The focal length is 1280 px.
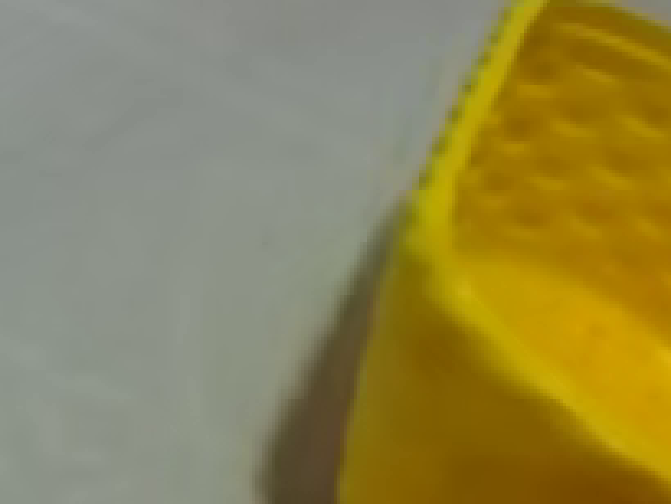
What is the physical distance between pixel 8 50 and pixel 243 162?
0.10 meters

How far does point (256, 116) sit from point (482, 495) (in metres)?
0.24

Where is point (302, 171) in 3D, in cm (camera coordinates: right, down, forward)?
(-1.2, -2.9, 45.5)

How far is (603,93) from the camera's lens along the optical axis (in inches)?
16.41

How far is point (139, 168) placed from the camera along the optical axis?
1.386ft

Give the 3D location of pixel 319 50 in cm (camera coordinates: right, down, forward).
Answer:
(-0.6, -8.4, 52.6)

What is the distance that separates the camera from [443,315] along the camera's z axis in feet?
0.84

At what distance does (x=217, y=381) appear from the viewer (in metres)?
0.36

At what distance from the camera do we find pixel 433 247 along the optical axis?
262 millimetres

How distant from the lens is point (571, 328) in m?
0.44

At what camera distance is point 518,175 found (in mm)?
431

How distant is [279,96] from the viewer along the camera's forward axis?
0.49 meters

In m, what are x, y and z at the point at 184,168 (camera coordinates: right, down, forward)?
(-0.051, -0.029, 0.431)

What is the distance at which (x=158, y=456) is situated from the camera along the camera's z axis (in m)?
0.34

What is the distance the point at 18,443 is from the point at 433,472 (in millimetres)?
113
